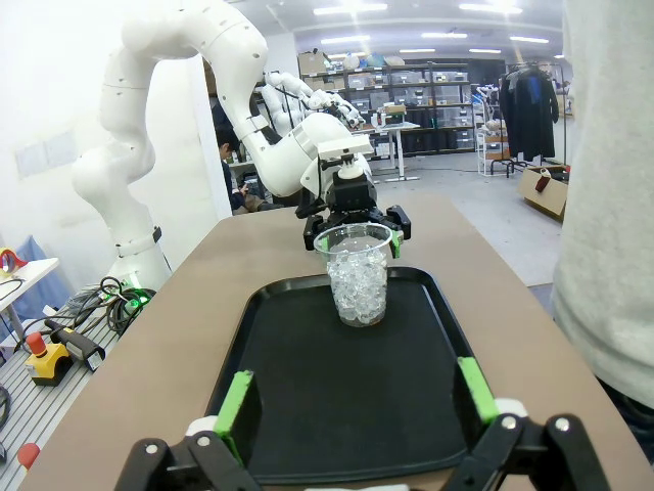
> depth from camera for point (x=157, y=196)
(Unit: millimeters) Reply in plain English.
From where the picture was taken, point (x=157, y=196) is about 1847 mm away.
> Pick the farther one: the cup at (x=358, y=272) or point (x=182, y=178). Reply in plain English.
When the cup at (x=358, y=272) and point (x=182, y=178) are compared by camera distance, the farther is point (x=182, y=178).
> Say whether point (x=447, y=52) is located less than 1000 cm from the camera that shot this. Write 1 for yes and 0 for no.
1
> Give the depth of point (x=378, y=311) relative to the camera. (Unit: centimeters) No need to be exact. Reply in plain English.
Point (x=378, y=311) is at a depth of 42 cm.
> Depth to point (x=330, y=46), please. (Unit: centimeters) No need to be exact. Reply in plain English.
Looking through the camera, point (x=330, y=46) is about 527 cm away.
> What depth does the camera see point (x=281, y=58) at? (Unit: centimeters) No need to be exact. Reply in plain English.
Relative to the camera, point (x=281, y=58) sits at a depth of 550 cm.
